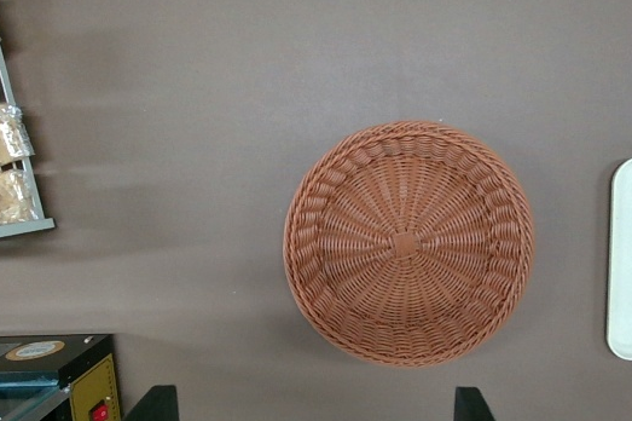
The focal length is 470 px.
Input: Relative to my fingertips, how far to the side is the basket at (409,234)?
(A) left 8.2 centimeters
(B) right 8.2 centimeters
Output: B
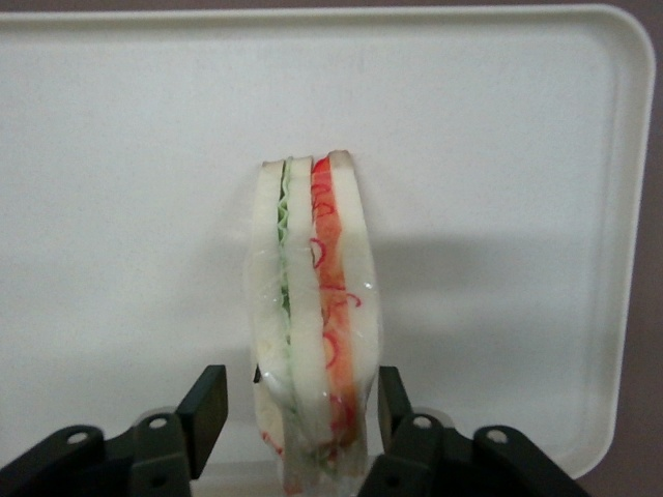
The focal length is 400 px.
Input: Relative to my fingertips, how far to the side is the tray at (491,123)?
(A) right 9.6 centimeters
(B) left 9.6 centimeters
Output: A
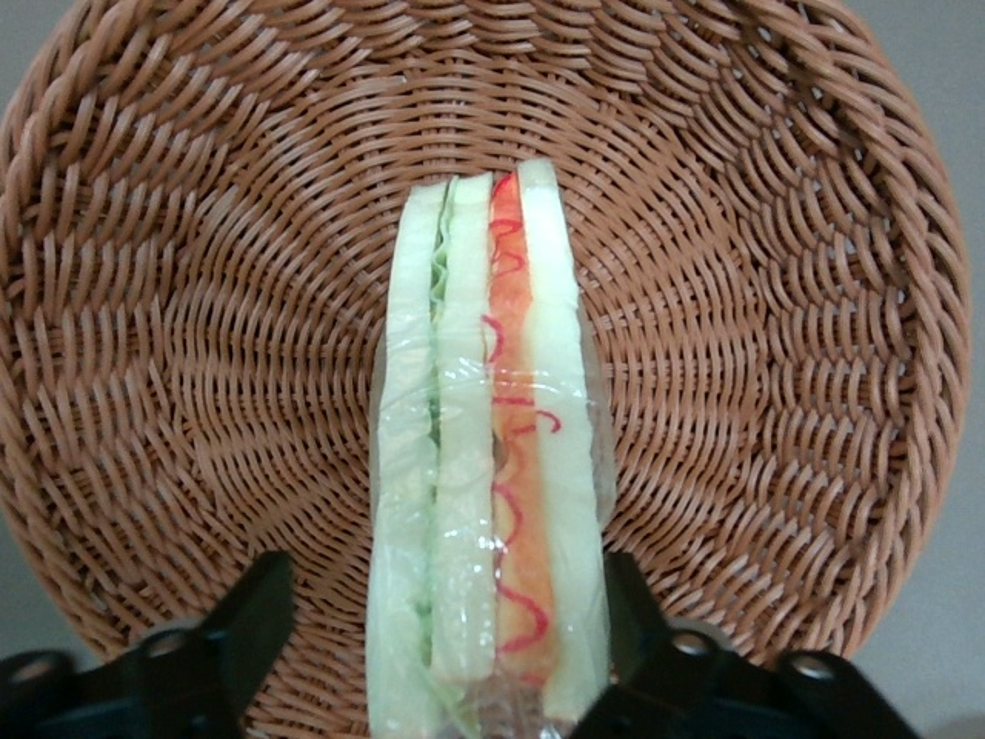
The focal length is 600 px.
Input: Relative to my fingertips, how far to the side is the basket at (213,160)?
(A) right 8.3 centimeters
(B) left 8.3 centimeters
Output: B
